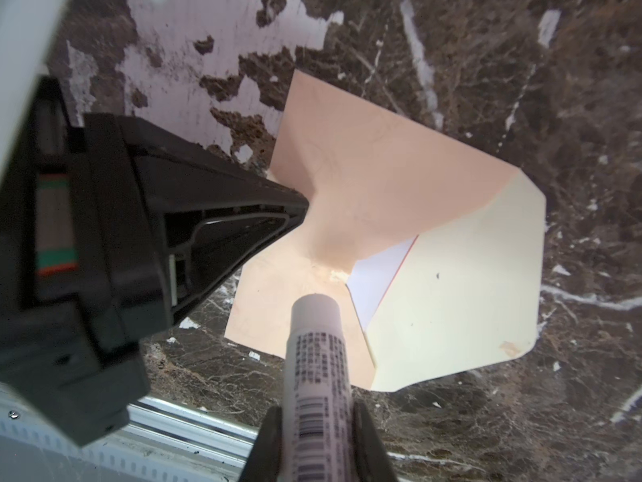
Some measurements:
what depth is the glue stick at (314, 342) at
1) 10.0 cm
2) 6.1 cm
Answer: 1
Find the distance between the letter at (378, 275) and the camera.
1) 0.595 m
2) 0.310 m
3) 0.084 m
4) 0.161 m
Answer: 4
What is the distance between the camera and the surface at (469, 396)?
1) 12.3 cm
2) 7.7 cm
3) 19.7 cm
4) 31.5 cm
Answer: 3
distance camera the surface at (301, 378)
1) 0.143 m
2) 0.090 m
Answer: 2
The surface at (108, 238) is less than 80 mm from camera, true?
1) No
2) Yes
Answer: 2
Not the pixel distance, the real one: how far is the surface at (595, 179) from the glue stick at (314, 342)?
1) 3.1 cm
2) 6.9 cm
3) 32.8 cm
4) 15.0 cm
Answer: 4
